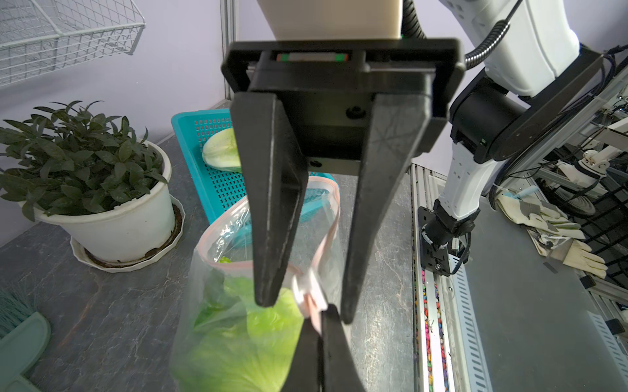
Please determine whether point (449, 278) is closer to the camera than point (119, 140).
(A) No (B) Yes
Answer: A
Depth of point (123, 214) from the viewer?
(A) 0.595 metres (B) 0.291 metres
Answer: B
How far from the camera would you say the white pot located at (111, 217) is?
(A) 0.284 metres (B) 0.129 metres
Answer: A
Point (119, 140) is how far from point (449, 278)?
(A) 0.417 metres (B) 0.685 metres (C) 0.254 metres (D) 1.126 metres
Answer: B
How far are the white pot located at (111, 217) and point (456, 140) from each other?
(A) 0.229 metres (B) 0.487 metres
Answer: B
